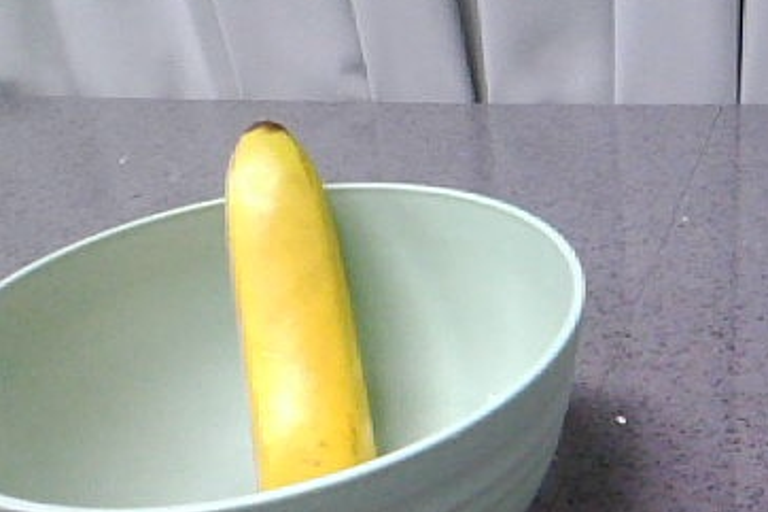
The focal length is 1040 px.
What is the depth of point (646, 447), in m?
0.404
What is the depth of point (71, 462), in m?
0.347
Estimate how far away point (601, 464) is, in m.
0.397
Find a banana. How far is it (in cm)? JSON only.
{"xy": [293, 304], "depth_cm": 35.3}
